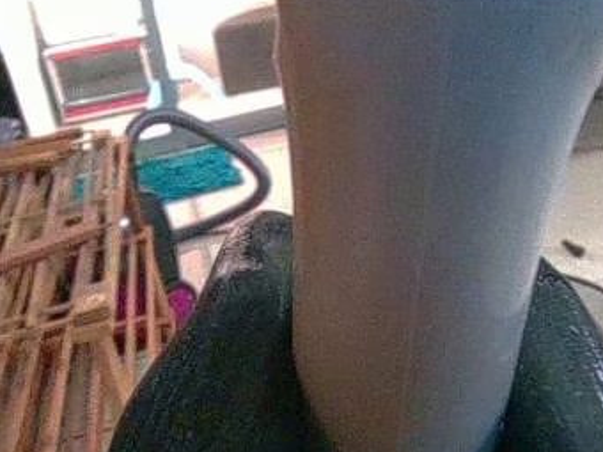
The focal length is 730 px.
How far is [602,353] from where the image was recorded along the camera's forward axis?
0.222 ft

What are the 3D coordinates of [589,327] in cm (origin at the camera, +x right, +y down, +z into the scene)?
(2.8, 1.0, 7.1)

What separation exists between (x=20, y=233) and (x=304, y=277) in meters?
0.814

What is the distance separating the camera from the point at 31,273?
737 millimetres

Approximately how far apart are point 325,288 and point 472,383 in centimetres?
1.5

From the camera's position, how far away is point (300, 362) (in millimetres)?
64

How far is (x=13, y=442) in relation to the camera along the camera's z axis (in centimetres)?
75.7

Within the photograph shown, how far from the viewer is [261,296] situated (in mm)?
69

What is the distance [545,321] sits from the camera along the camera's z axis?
7.0 cm

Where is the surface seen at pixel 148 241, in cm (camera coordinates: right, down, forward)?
(-23.9, 2.3, 114.6)

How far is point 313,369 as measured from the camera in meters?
0.063

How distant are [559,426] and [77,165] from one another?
973 mm

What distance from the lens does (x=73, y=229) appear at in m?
0.767

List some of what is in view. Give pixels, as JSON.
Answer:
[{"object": "grey broom handle", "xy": [454, 82]}]
